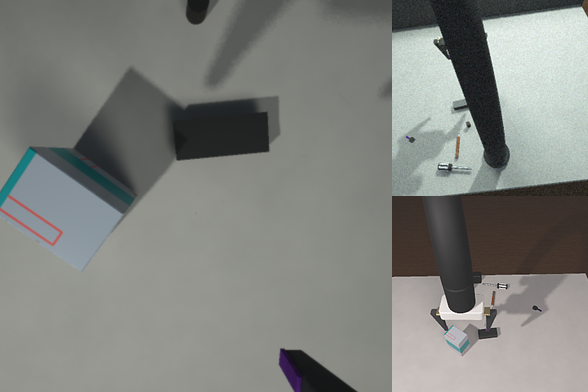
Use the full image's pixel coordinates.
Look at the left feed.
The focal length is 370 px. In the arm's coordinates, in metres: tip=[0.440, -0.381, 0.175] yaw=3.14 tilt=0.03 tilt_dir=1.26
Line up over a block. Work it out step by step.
Block: at (221, 136)
Where the gripper would land: (153, 236)
Offset right in the picture ≈ 0.050 m
Offset up in the picture ≈ 0.084 m
Picture right, in the arm's axes = (cos(yaw), sin(yaw)) = (cos(3.14), sin(3.14)) = (-1.000, 0.002)
Picture up, in the arm's axes = (-sin(yaw), cos(yaw)) = (-0.002, -1.000)
Move = offset right × picture right + offset up × picture up = 0.050 × (-1.000, 0.002) + 0.084 × (-0.002, -1.000) = (-0.050, -0.084) m
Target = tip + move = (0.440, -0.381) + (-0.050, -0.084) = (0.390, -0.465) m
Length of the move = √((-0.050)² + (-0.084)²) = 0.098 m
Lined up to begin with (within 0.02 m)? 0.098 ≥ 0.02, so no
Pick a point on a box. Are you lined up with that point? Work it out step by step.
Box: at (63, 202)
Where the gripper would land: (153, 236)
Offset right in the picture ≈ -0.048 m
Offset up in the picture ≈ 0.040 m
Picture right, in the arm's axes = (cos(yaw), sin(yaw)) = (cos(3.14), sin(3.14)) = (-1.000, 0.002)
Picture up, in the arm's axes = (-sin(yaw), cos(yaw)) = (-0.002, -1.000)
Move = offset right × picture right + offset up × picture up = -0.048 × (-1.000, 0.002) + 0.040 × (-0.002, -1.000) = (0.048, -0.040) m
Target = tip + move = (0.440, -0.381) + (0.048, -0.040) = (0.488, -0.421) m
Length of the move = √(0.048² + (-0.040)²) = 0.062 m
Lined up (within 0.02 m)? 0.062 ≥ 0.02, so no
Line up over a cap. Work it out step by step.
Cap: at (196, 11)
Where the gripper would land: (153, 236)
Offset right in the picture ≈ 0.027 m
Offset up in the picture ≈ 0.169 m
Picture right, in the arm's axes = (cos(yaw), sin(yaw)) = (cos(3.14), sin(3.14)) = (-1.000, 0.002)
Picture up, in the arm's axes = (-sin(yaw), cos(yaw)) = (-0.002, -1.000)
Move = offset right × picture right + offset up × picture up = 0.027 × (-1.000, 0.002) + 0.169 × (-0.002, -1.000) = (-0.027, -0.169) m
Target = tip + move = (0.440, -0.381) + (-0.027, -0.169) = (0.413, -0.550) m
Length of the move = √((-0.027)² + (-0.169)²) = 0.171 m
Lined up to begin with (within 0.02 m)? 0.171 ≥ 0.02, so no
